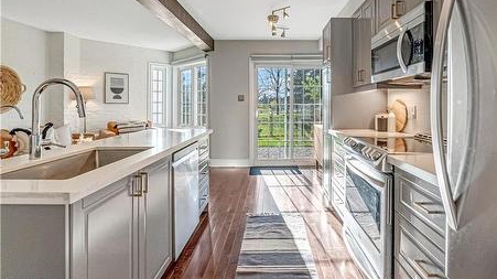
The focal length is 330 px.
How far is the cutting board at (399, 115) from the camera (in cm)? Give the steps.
Edges: (395, 99), (404, 130)
Physical span ≈ 32.0 cm
Span in the image = √((404 − 395)² + (130 − 99)²) = 32 px
Depth = focal length × physical span ÷ span in the image = 330 × 32.0 ÷ 32 = 330.0 cm
